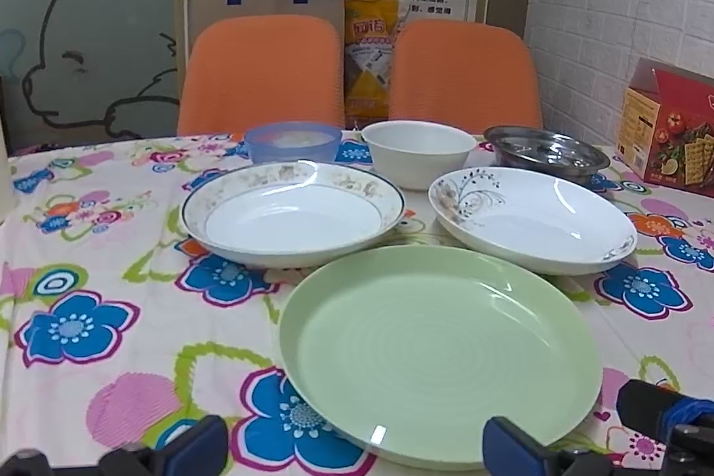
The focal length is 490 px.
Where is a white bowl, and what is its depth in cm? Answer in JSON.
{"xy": [410, 154], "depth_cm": 43.2}
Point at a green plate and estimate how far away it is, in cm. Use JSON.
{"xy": [407, 343], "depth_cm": 28.7}
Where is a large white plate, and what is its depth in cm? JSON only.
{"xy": [276, 213], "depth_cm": 41.6}
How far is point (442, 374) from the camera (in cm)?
26.7
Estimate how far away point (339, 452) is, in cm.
22.1
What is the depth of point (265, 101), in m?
0.975
